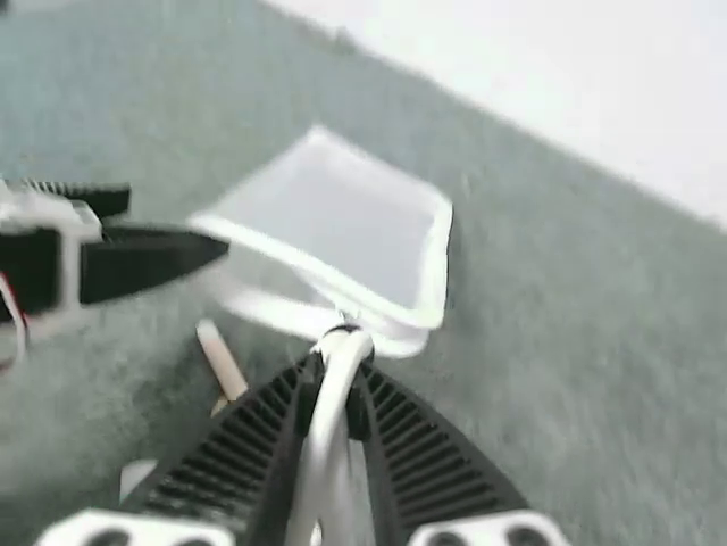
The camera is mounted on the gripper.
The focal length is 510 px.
<question>the depth at the spot at x=228, y=166?</question>
<answer>Roughly 17.9 inches.</answer>
<question>hey which is further back, the spot at x=453, y=382 or the spot at x=212, y=240</question>
<answer>The spot at x=453, y=382.</answer>
<question>How far is the spot at x=207, y=405 from me, looking through this camera?</question>
<answer>Roughly 11.9 inches.</answer>
<question>Looking at this photo, what's the depth of the spot at x=617, y=489?</question>
<answer>Roughly 12.0 inches.</answer>
<question>Looking at this photo, is the spot at x=114, y=251 or the spot at x=185, y=65 farther from where the picture was taken?</question>
<answer>The spot at x=185, y=65.</answer>
